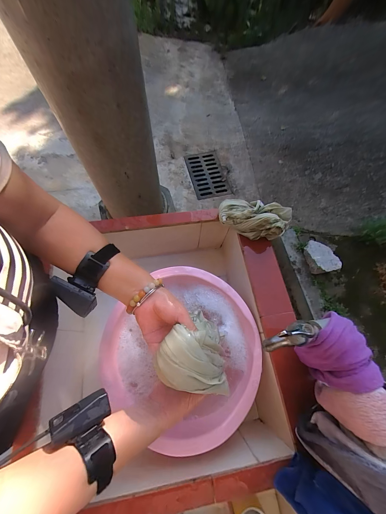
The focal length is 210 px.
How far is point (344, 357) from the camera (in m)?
0.28
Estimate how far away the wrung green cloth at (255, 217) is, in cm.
51.7
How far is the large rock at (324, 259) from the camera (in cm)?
135.4
